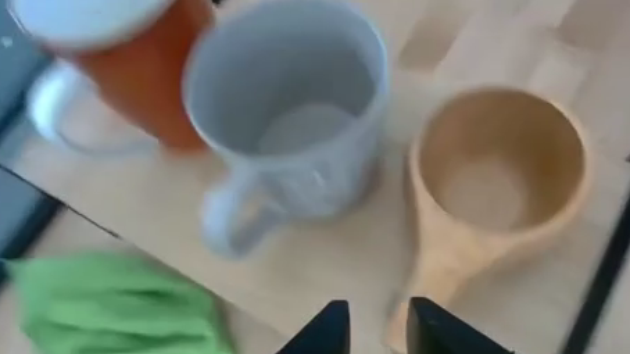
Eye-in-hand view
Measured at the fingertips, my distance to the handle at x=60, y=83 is 213mm.
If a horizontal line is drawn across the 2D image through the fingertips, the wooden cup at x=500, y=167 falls above it.
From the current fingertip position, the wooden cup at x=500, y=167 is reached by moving 96mm to the right, 7mm up and 181mm forward.
